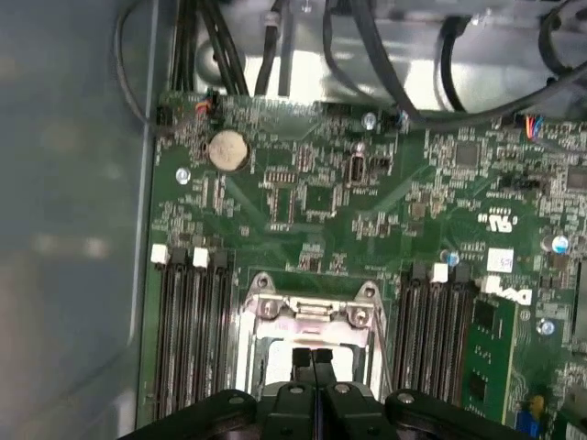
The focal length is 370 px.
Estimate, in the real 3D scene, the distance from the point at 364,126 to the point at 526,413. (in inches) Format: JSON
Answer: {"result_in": 6.7}
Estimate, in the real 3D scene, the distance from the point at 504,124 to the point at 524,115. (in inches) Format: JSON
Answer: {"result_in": 0.7}
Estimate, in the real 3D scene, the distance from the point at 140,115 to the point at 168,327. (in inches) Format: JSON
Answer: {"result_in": 4.2}
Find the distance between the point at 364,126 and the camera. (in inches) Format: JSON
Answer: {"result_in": 7.4}
